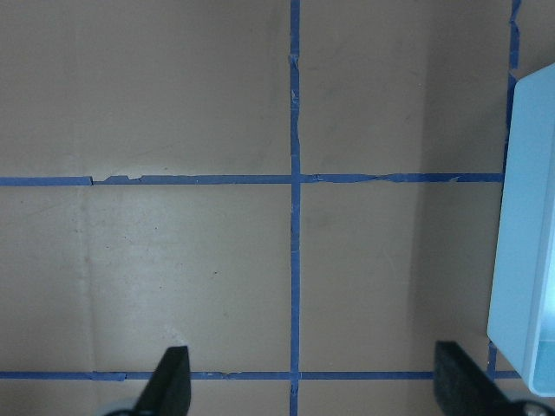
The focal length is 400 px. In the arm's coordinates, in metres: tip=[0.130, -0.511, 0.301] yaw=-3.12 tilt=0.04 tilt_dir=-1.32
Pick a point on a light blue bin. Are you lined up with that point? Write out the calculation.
Light blue bin: at (521, 327)
Spot straight below the gripper: (293, 238)
Offset right in the image: about 0.222 m
Offset up in the image: about -0.083 m
Image right, in the arm's axes = (cos(yaw), sin(yaw)) = (cos(-3.12), sin(-3.12)) = (-1.000, -0.022)
Image up, in the arm's axes = (-sin(yaw), cos(yaw)) = (0.022, -1.000)
Move = offset right * image right + offset up * image up = 0.222 * (-1.000, -0.022) + (-0.083) * (0.022, -1.000) = (-0.224, 0.078) m
New position = tip + move = (0.130, -0.511) + (-0.224, 0.078) = (-0.094, -0.433) m
Length of the move = sqrt((-0.224)^2 + 0.078^2) = 0.237 m
Lined up (within 0.02 m)? 0.237 >= 0.02, so no
